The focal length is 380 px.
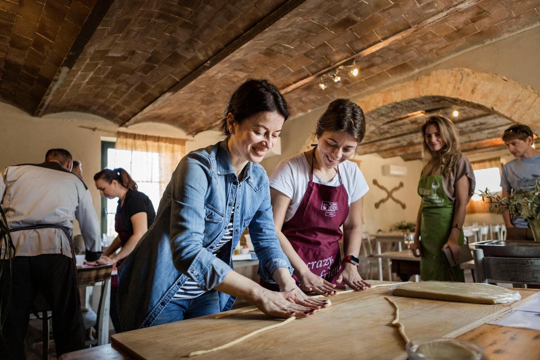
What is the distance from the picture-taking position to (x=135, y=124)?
22.1ft

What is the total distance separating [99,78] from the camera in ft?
15.8

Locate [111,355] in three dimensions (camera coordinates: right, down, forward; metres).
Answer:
(-0.35, 0.39, 0.85)

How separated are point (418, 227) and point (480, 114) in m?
5.31

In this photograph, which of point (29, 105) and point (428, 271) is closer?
point (428, 271)

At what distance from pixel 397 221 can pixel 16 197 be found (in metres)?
9.36

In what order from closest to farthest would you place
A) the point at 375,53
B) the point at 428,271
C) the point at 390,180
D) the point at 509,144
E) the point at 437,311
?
the point at 437,311 → the point at 428,271 → the point at 509,144 → the point at 375,53 → the point at 390,180

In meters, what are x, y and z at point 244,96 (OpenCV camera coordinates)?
(-0.09, -0.29, 1.31)

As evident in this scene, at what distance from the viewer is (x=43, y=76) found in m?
4.55

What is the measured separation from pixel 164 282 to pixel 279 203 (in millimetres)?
708

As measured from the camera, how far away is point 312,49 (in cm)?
424

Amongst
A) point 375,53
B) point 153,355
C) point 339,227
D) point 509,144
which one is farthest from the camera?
point 375,53

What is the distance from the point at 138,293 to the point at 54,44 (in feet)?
11.6

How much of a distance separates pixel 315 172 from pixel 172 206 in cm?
89

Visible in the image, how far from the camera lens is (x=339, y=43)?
13.4ft

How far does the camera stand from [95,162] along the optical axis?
20.5 ft

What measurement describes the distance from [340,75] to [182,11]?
2299 millimetres

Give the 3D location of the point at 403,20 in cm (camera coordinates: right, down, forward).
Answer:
(128, -152, 365)

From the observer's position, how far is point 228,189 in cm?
133

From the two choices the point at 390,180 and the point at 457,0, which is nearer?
the point at 457,0

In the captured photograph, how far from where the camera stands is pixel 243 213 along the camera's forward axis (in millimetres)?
1403

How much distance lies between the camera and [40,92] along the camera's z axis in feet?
16.6
